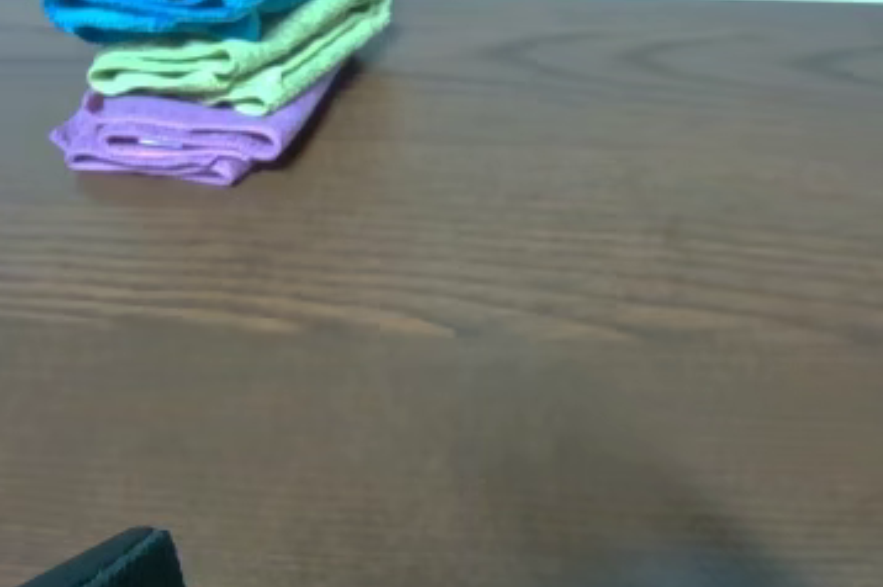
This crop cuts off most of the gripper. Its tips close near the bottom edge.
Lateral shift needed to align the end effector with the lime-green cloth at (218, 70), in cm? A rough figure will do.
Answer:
16 centimeters left
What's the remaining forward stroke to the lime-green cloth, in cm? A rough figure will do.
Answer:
around 33 centimeters
